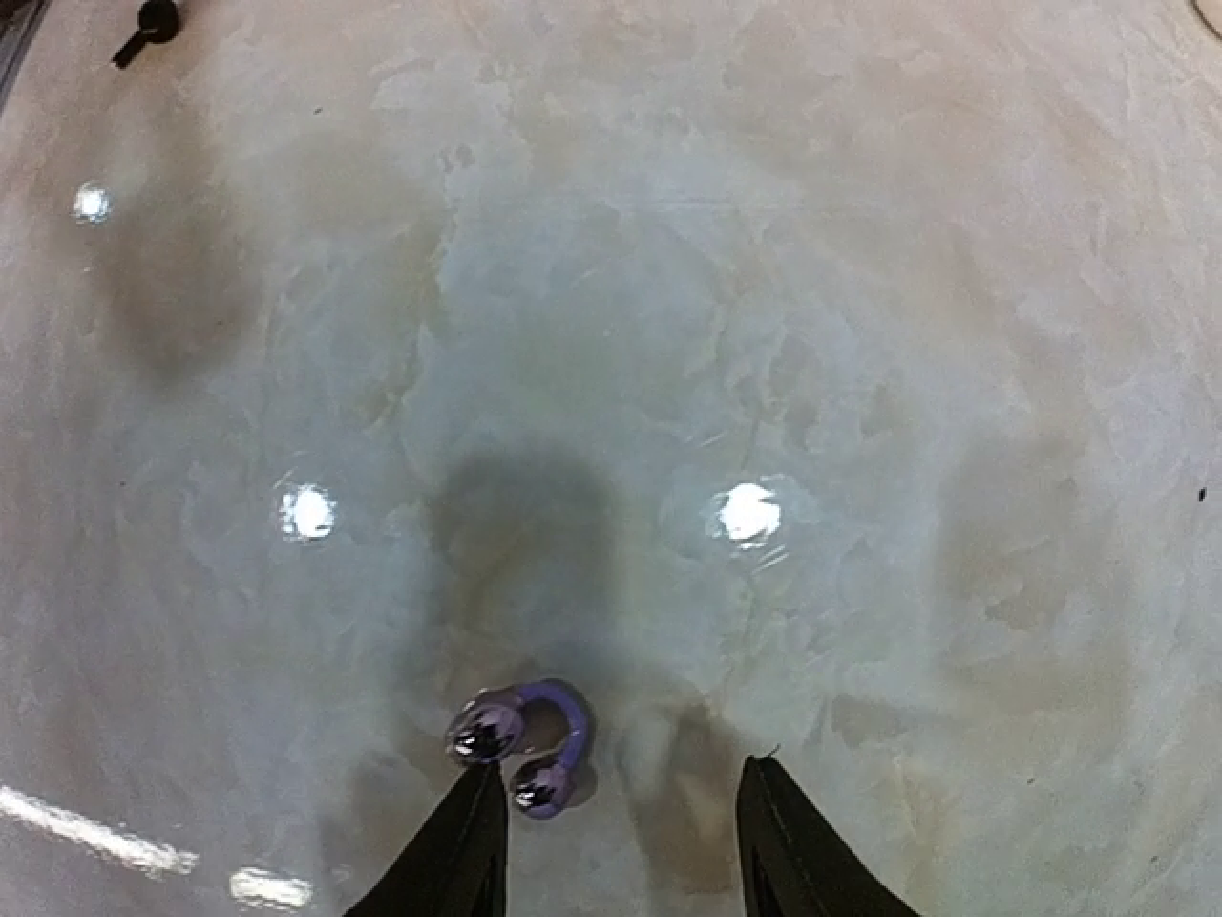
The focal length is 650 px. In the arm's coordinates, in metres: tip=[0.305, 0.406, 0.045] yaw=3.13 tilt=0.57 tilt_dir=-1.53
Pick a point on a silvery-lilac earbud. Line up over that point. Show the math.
Silvery-lilac earbud: at (485, 734)
Spot straight below the gripper: (626, 730)
Offset right in the image ~ -0.027 m
Offset up in the image ~ 0.003 m
Image right, in the arm's axes = (cos(yaw), sin(yaw)) = (cos(3.13), sin(3.13)) = (-1.000, 0.012)
Image up, in the arm's axes = (-sin(yaw), cos(yaw)) = (-0.012, -1.000)
Move = offset right * image right + offset up * image up = -0.027 * (-1.000, 0.012) + 0.003 * (-0.012, -1.000) = (0.027, -0.003) m
New position = tip + move = (0.305, 0.406) + (0.027, -0.003) = (0.332, 0.403) m
Distance to move = sqrt(0.027**2 + (-0.003)**2) = 0.027 m
Already lined up (within 0.02 m)? 0.027 >= 0.02, so no
